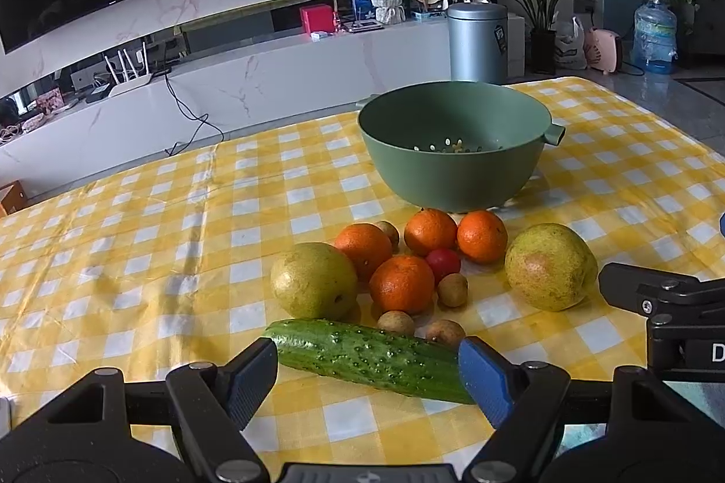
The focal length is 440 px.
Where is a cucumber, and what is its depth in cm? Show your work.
Position in the image: (357, 353)
Edges: (364, 384), (377, 329)
Span in pixels = √((377 − 364)² + (384 − 329)²) = 57 px
Real span ≈ 3.5 cm
Distance from the camera = focal length × real span ÷ span in pixels = 440 × 3.5 ÷ 57 = 27.0 cm
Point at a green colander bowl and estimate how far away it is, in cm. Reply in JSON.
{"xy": [425, 133], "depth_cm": 51.6}
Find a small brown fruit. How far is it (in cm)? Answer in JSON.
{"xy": [454, 285], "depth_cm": 31.6}
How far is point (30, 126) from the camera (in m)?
1.471
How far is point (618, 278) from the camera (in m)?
0.153
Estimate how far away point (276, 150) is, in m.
0.584
